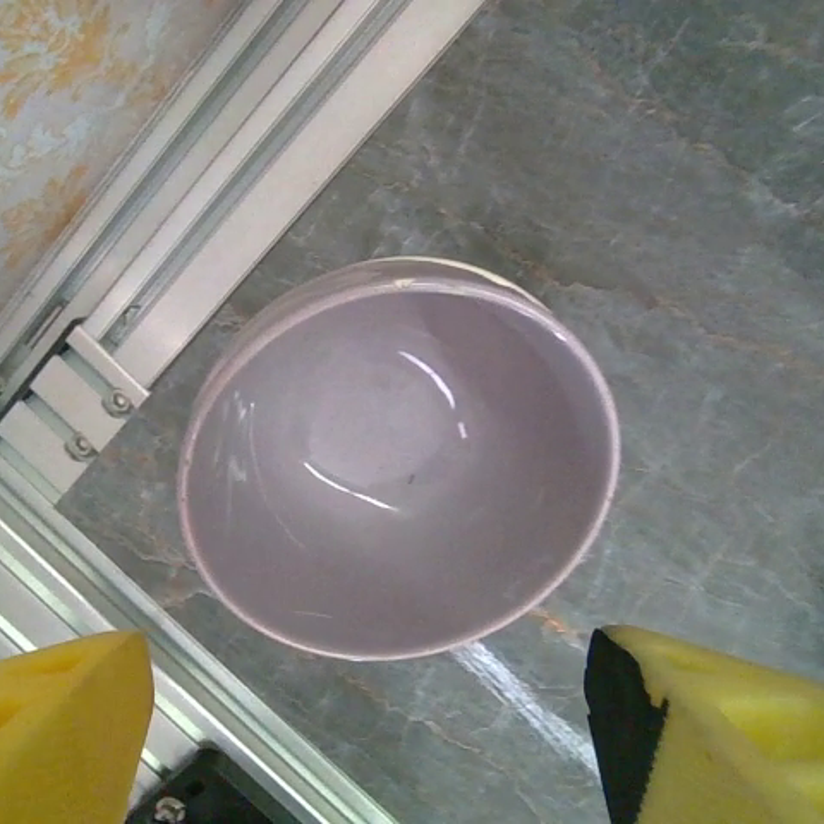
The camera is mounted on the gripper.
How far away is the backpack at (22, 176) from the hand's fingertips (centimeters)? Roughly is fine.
Can't see any backpack
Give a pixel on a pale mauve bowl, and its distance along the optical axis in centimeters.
(399, 457), 24 cm
